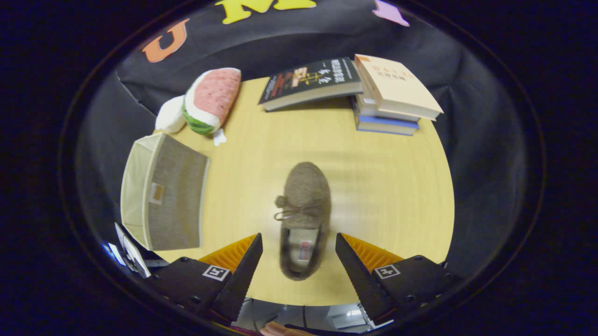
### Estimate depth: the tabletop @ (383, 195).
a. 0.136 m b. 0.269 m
b

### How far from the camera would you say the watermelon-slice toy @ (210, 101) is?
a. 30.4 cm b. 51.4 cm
a

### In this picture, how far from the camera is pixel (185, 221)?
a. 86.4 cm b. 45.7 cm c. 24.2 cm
c

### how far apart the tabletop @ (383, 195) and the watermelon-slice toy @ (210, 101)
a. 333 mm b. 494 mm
b

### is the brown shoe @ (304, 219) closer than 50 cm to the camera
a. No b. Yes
b

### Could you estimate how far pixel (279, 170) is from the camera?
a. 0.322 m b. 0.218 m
a

